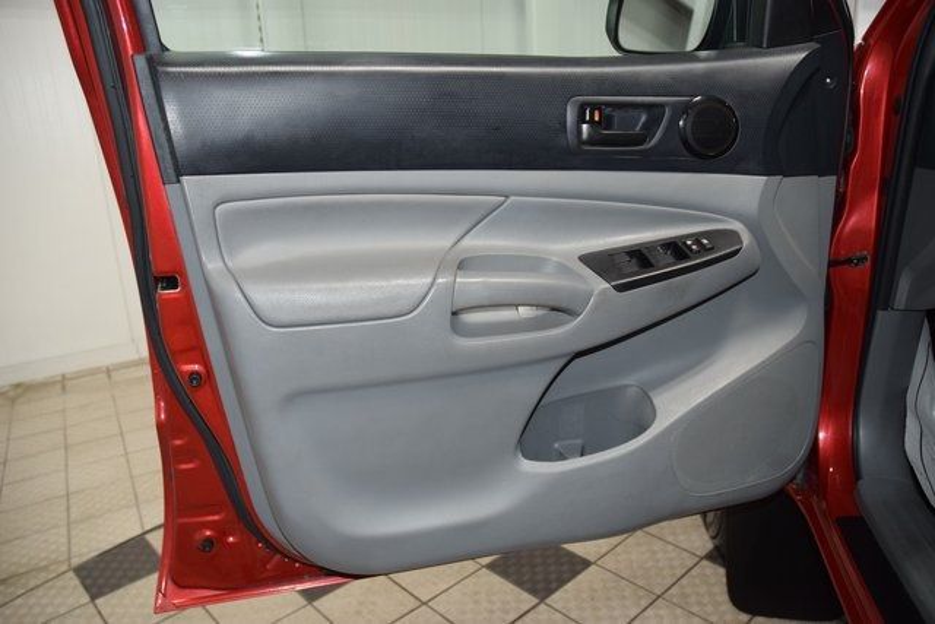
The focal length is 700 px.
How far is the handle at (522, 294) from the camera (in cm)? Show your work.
Endpoints: (453, 290), (592, 294)
Physical size ≈ 19.0 cm
Size in pixels = √((592 - 453)² + (294 - 290)²) = 139 px
Depth = focal length · physical size / size in pixels = 700 · 19.0 / 139 = 95.7 cm
